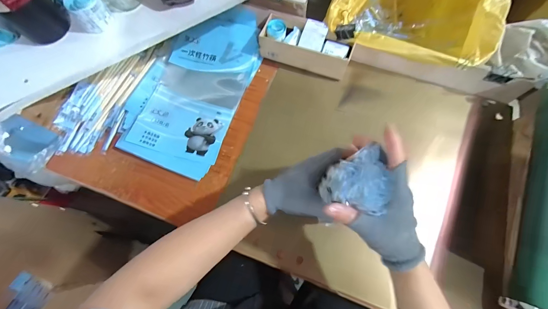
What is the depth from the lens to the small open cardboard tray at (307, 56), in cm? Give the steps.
Opposite edges: (259, 32), (349, 61)
True span parallel to the image plane ≈ 22.2 cm
Apparent span = √((349 - 259)² + (61 - 32)²) = 95 px
Focal length ≈ 240 px
Depth = focal length × true span / apparent span = 240 × 22.2 / 95 = 56.1 cm
